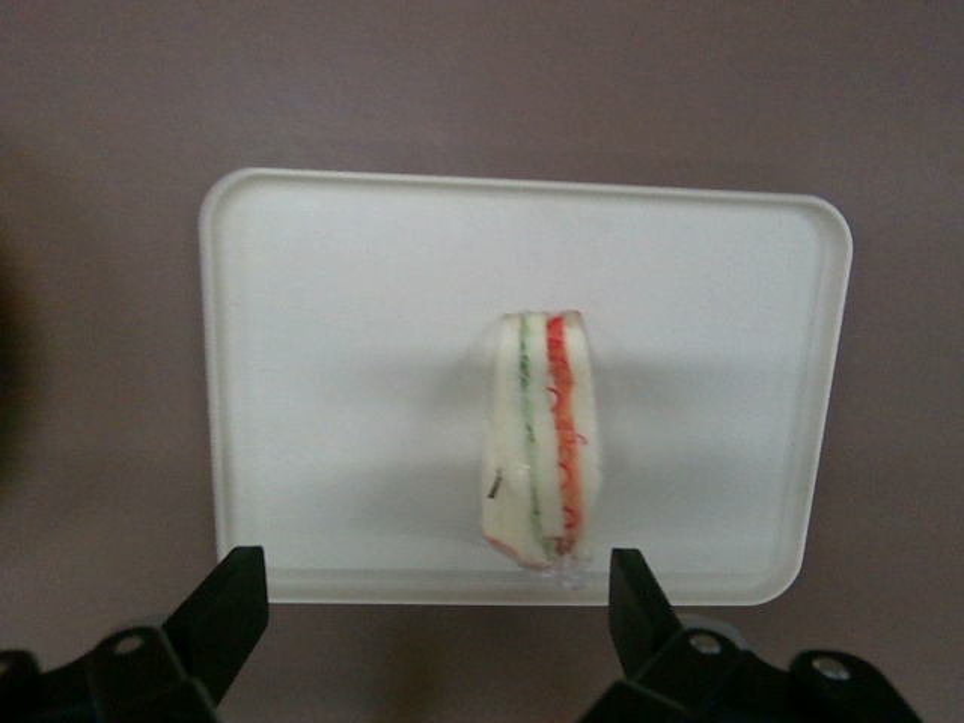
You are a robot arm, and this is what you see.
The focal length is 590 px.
width (the tray) - 0.27 meters.
real length of the tray - 0.39 meters.
camera-to-tray distance - 0.34 meters.
